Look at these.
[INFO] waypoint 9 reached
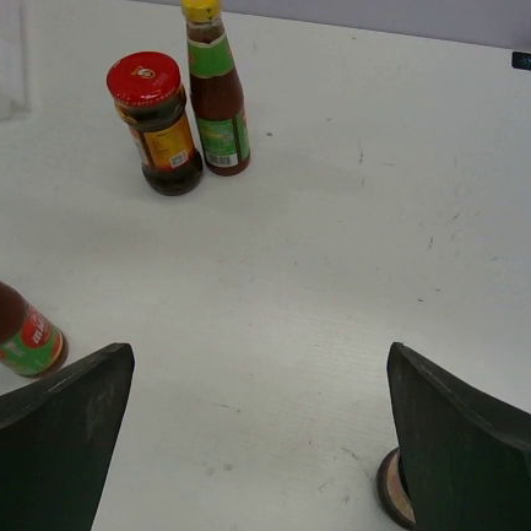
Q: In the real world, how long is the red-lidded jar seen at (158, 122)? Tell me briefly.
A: Best guess, 5.6 inches.
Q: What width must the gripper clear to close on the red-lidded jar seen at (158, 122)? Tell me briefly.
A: Close to 2.2 inches.
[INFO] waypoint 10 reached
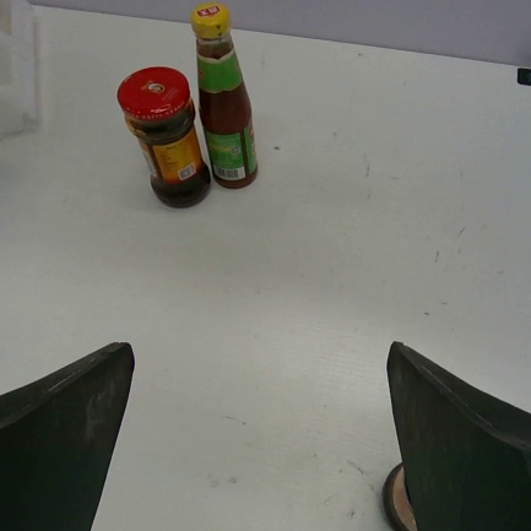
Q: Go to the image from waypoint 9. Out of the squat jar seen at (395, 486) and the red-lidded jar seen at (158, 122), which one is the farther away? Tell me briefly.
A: The red-lidded jar is deeper.
